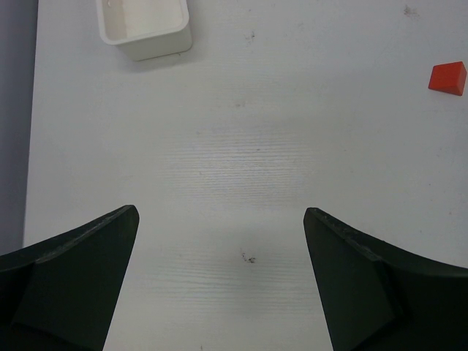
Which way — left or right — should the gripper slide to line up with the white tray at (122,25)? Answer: left
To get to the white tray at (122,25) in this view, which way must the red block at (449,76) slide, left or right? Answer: left
